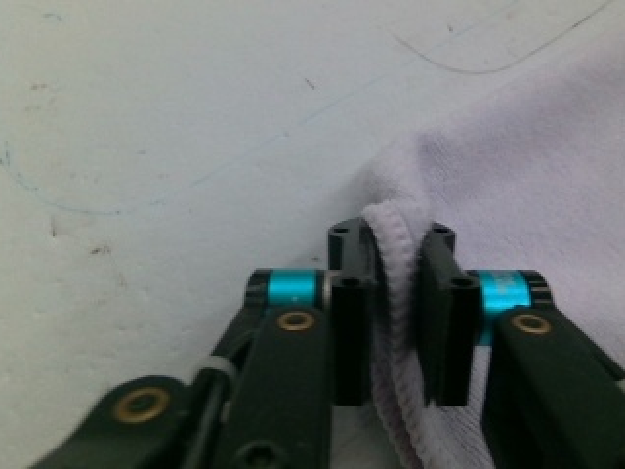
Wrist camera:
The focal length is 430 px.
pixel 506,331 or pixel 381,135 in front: pixel 506,331
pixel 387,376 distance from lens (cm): 8.4
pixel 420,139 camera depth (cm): 12.3
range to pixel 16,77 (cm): 14.3
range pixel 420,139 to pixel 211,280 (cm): 7.1
